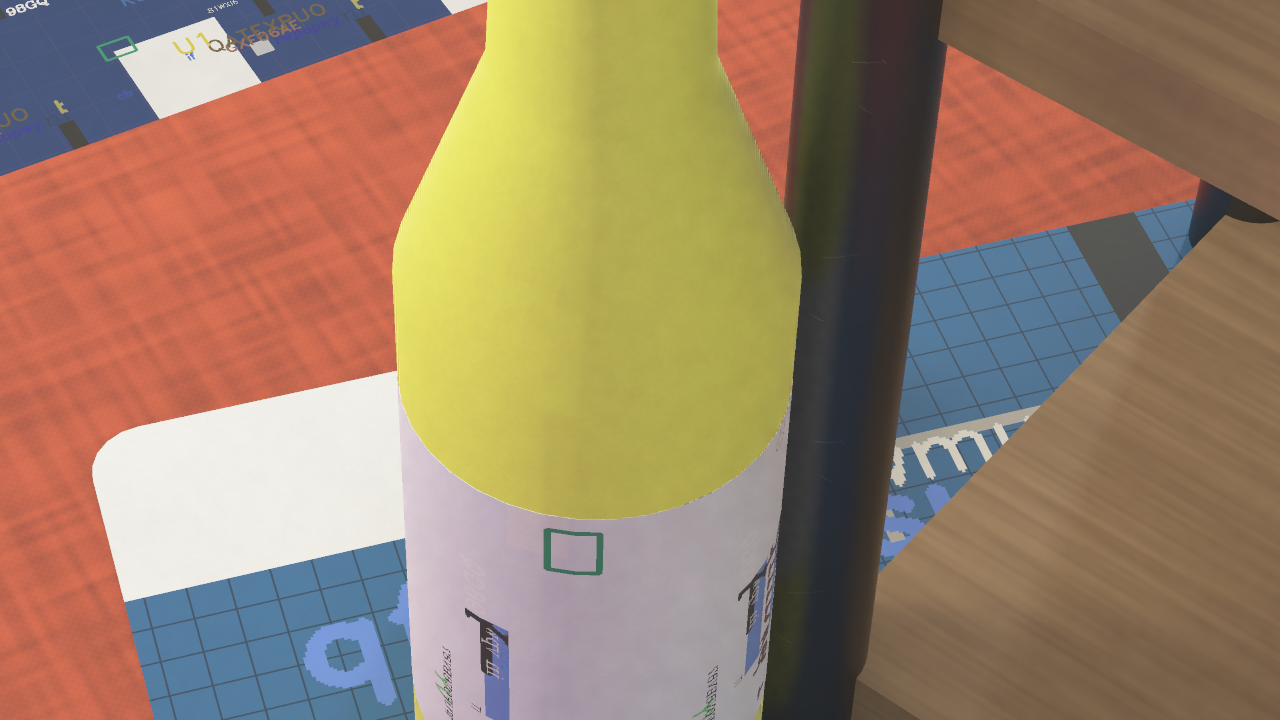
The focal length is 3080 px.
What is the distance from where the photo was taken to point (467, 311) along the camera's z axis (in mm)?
430

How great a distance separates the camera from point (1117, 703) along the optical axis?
55.0 cm

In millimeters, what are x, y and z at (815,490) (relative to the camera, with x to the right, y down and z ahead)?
(29, 22, 507)

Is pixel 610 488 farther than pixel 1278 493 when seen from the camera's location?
No

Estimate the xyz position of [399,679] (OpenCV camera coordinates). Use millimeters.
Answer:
(-44, 59, 569)

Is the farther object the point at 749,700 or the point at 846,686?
the point at 846,686

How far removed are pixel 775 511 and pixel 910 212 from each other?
0.05 meters

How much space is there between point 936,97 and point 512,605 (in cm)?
10.0

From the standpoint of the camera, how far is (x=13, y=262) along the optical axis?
639 mm

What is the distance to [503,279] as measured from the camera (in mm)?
424

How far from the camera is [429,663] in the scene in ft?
1.64

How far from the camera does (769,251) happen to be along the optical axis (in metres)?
0.44

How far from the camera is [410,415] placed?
458 millimetres

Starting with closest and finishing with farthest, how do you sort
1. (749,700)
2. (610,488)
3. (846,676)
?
1. (610,488)
2. (749,700)
3. (846,676)

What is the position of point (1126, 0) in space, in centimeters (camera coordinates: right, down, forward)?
(6.7, -4.9, 42.2)

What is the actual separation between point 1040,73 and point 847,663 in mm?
151

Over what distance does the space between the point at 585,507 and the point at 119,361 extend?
201mm

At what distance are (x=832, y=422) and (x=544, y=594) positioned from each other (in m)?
0.06

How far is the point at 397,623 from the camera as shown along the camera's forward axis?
0.58 metres

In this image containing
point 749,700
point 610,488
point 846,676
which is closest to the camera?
point 610,488

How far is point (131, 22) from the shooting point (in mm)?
1825

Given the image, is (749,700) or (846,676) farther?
(846,676)

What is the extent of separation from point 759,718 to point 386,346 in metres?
0.14
